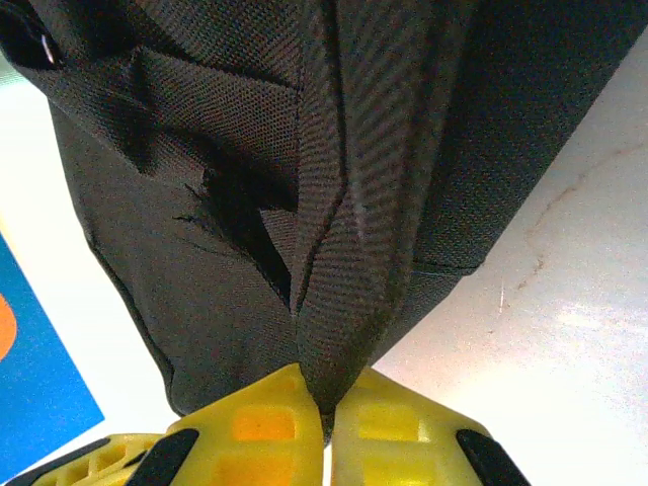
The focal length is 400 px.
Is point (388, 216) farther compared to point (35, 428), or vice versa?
point (35, 428)

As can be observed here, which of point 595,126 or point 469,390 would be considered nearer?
point 595,126

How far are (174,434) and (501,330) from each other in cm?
9.8

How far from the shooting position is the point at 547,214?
9.5 centimetres

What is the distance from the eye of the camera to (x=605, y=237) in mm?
88

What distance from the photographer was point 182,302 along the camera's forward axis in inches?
8.23

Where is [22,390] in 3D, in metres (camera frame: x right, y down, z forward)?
(-0.398, 0.196, 0.524)

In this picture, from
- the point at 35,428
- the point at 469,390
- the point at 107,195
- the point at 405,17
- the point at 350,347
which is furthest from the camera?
the point at 35,428

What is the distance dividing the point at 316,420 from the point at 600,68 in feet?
0.268

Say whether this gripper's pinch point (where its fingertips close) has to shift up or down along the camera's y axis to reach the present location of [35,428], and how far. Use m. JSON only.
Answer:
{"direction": "down", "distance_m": 0.218}

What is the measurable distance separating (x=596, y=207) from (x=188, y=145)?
4.25 inches

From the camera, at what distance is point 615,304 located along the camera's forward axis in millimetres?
92

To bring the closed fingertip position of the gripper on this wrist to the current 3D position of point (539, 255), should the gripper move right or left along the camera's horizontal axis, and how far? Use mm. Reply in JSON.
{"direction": "right", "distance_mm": 54}

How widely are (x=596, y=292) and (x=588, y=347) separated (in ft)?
0.056

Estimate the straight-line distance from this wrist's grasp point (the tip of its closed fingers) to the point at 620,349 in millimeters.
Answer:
71

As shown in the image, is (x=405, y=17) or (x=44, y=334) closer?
(x=405, y=17)

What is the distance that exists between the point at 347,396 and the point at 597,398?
7.6cm

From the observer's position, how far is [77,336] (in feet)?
1.823

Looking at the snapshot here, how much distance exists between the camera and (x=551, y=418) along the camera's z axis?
12.0cm

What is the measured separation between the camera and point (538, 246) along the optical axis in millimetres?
101

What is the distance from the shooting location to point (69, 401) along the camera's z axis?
0.557 metres

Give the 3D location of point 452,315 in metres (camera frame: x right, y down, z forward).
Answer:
(0.044, 0.024, 0.134)

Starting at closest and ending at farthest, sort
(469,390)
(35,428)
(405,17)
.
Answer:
(405,17) → (469,390) → (35,428)

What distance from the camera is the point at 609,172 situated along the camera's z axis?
0.270 feet

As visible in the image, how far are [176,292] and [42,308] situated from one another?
1.466 feet

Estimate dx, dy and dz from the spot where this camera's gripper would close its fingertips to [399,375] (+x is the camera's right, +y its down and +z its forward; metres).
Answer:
(0.032, 0.023, 0.078)

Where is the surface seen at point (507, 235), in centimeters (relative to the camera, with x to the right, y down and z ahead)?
(5.0, -0.2, 10.6)
